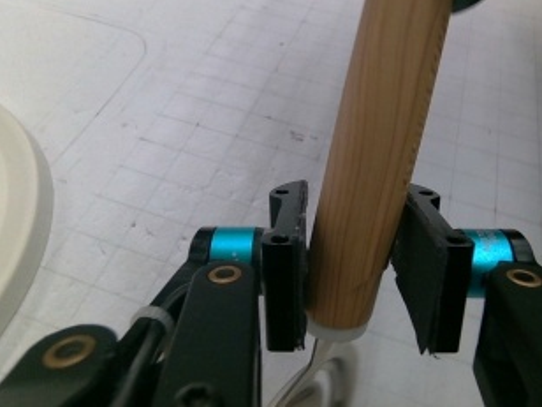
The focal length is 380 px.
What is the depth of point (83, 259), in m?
0.167
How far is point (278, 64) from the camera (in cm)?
24.6
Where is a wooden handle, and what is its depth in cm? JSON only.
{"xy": [400, 39], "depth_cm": 7.8}
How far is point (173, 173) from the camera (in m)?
0.195
